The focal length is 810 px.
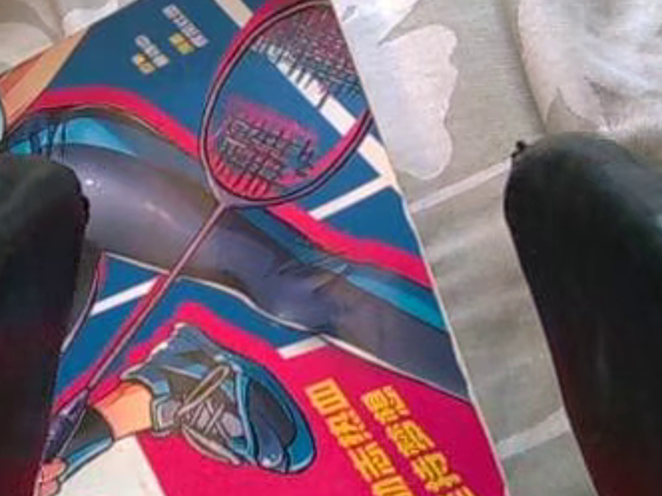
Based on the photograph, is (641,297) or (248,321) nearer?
(641,297)

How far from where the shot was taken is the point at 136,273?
0.170 meters

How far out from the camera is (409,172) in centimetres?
16.7

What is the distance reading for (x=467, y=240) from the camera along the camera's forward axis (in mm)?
158

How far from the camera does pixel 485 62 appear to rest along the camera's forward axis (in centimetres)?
17.8

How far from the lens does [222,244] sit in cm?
16.6

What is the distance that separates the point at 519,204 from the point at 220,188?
0.271 feet

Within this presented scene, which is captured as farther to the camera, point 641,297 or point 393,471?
point 393,471

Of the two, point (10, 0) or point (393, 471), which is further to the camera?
point (10, 0)

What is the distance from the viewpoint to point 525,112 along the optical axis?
169 millimetres

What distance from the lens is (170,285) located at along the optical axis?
16.6cm

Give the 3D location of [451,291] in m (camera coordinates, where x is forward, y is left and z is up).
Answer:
(0.153, -0.022, -0.008)

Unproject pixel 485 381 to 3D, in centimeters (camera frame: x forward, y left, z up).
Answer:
(14.5, -2.7, -2.4)

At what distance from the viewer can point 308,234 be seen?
0.526 ft

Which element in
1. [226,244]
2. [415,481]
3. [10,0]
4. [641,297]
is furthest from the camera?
[10,0]

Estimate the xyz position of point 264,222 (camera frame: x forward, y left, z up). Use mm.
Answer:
(165, 14, 5)

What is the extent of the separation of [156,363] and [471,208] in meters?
0.070

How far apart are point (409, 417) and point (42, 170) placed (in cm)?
7.9

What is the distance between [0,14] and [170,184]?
0.116 metres

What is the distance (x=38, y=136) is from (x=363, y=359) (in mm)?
105

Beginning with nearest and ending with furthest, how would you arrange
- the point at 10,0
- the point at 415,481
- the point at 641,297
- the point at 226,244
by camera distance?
the point at 641,297 < the point at 415,481 < the point at 226,244 < the point at 10,0

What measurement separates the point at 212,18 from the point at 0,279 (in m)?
0.133

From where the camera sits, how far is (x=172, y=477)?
147 mm
